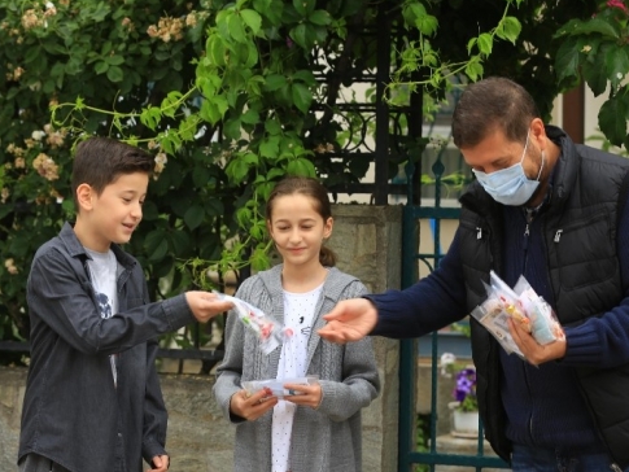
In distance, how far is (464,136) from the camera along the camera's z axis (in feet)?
11.8

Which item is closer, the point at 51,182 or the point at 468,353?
the point at 51,182

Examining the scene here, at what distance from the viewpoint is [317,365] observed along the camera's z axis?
4.47 m

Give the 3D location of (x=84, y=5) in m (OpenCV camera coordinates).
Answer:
(-0.85, -0.85, 5.48)

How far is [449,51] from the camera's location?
5.51 metres

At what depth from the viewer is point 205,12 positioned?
5.15 m

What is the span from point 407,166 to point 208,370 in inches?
44.8

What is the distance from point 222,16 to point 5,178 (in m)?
1.42

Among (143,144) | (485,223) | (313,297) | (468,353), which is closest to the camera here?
(485,223)

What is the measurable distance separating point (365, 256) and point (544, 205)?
166 centimetres

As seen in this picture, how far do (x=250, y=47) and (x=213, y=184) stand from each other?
86cm

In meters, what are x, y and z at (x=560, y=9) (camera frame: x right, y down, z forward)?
(0.92, -0.84, 5.51)

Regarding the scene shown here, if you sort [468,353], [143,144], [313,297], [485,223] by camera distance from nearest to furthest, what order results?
[485,223], [313,297], [143,144], [468,353]

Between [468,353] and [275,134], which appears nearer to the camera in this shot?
[275,134]

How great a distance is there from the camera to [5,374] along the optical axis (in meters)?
5.75

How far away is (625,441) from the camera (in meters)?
3.53

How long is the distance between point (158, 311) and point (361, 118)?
1698 mm

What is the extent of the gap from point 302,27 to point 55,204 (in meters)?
1.34

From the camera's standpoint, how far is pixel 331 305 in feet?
14.7

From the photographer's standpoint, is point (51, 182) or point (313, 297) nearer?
point (313, 297)

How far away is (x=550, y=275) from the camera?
363 cm

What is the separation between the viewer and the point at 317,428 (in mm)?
4424

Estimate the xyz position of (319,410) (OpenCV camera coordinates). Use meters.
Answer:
(0.02, 0.52, 4.36)
